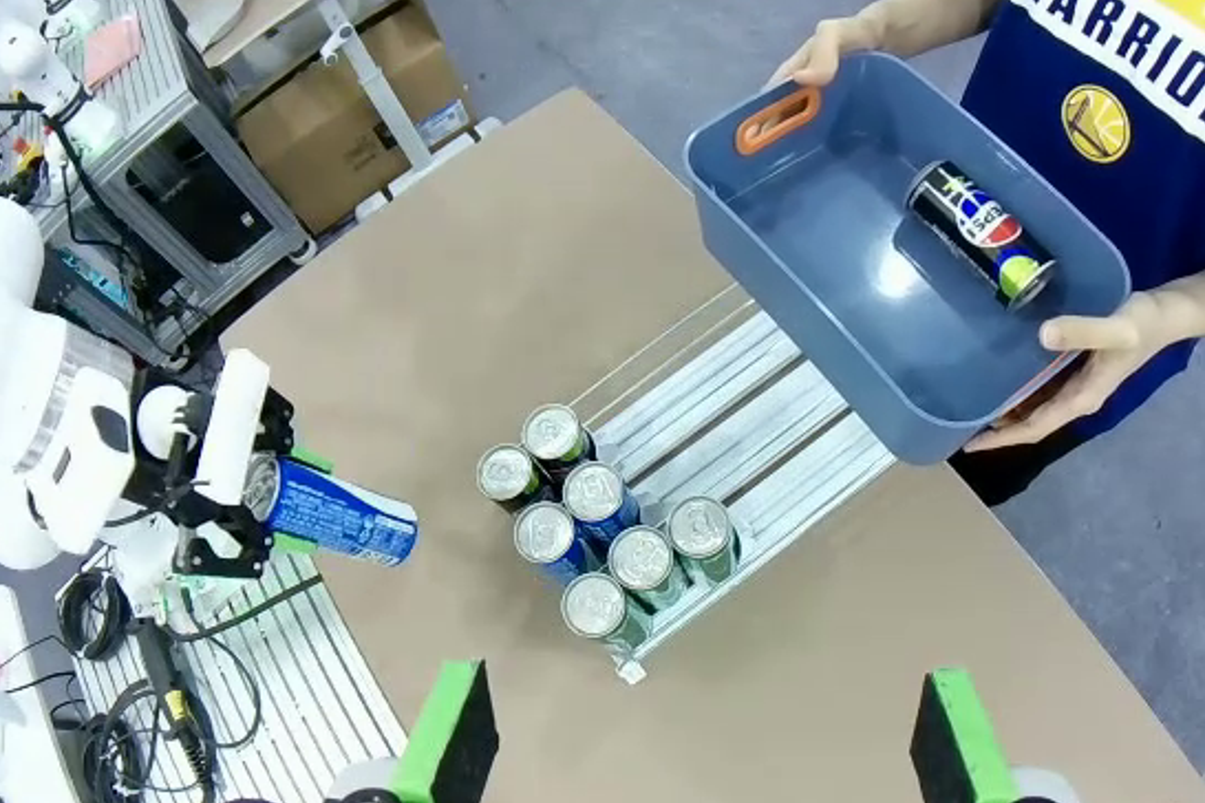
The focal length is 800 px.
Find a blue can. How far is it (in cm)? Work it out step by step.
Location: (596, 497)
Edge pixels: (576, 519), (623, 483)
Size in the image = √((623 − 576)² + (519 − 483)²) = 59 px
Actual size ≈ 4.9 cm
Distance = focal length × actual size ÷ size in the image = 800 × 4.9 ÷ 59 = 66.4 cm
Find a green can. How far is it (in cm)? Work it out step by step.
Location: (705, 541)
Edge pixels: (678, 553), (733, 526)
Size in the image = √((733 − 678)² + (553 − 526)²) = 61 px
Actual size ≈ 4.9 cm
Distance = focal length × actual size ÷ size in the image = 800 × 4.9 ÷ 61 = 64.3 cm
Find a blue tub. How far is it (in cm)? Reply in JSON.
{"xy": [804, 173], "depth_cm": 61.4}
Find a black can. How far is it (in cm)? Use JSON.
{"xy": [950, 201], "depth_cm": 53.4}
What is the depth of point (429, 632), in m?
0.773
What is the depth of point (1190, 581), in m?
1.546
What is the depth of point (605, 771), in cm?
70.9
